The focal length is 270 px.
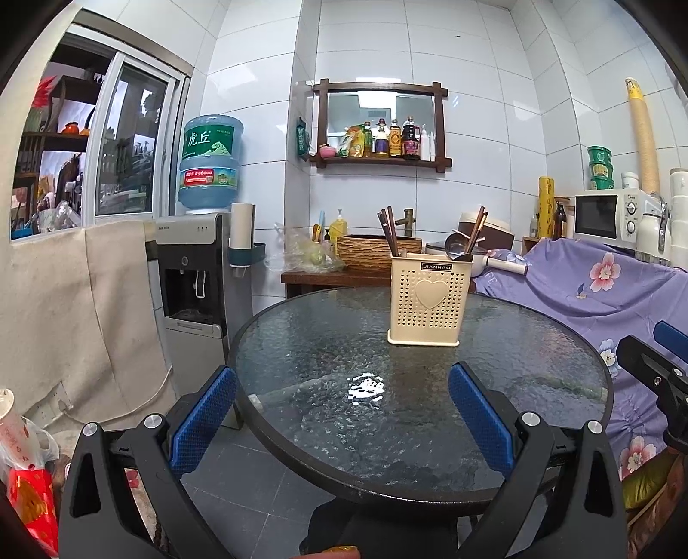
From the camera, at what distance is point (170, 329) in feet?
3.062

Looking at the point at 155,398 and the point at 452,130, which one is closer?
the point at 155,398

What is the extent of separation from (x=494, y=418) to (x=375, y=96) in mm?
1644

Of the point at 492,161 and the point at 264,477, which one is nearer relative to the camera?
the point at 264,477

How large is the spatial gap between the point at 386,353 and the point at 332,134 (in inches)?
52.64

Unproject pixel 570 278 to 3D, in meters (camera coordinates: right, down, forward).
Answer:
(0.941, -0.043, 0.793)

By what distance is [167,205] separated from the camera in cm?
94.6

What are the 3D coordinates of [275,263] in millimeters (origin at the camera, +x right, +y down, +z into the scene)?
(-289, -109, 1101)

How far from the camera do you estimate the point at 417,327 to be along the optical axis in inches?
17.61

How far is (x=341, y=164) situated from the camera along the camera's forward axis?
1357 mm

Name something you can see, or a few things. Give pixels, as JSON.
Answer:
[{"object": "round glass table", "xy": [301, 344]}]

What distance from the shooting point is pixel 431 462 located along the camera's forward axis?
0.206 m

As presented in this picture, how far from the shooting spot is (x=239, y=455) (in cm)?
86.7

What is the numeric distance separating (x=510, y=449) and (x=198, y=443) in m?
0.104

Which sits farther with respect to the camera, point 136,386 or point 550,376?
point 136,386

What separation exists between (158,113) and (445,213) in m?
1.560

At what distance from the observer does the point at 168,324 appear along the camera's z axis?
0.928 meters

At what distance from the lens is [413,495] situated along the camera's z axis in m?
0.164
